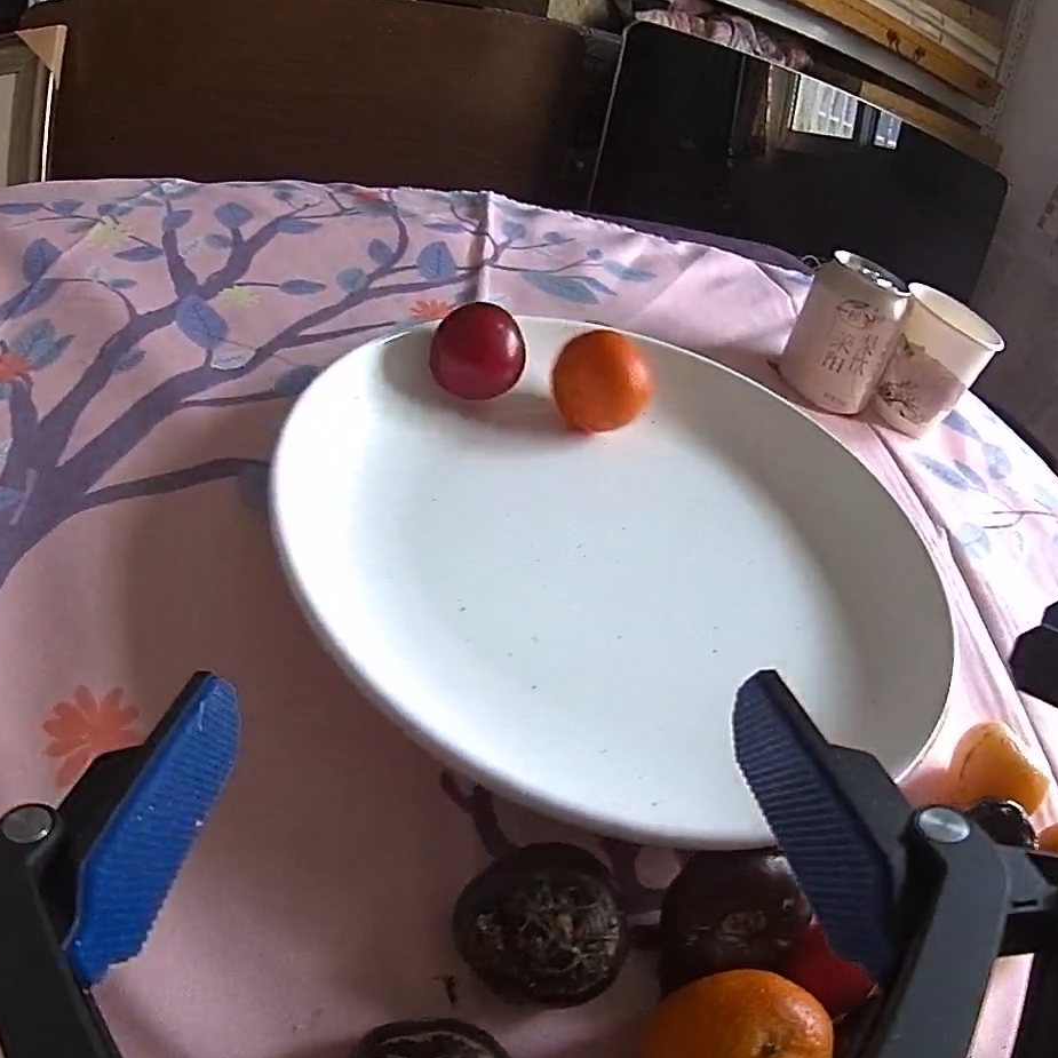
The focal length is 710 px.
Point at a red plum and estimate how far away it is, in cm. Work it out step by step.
Position in the image: (478, 351)
Endpoints: (477, 301), (477, 400)
Span in pixels = 400 - 301 = 99 px
Physical span ≈ 4.2 cm
Depth = focal length × physical span / span in pixels = 710 × 4.2 / 99 = 30.1 cm
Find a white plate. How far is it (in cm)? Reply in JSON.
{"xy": [609, 611], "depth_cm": 23.7}
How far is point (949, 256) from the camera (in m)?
1.219
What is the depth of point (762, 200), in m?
1.097
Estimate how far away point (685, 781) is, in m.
0.187
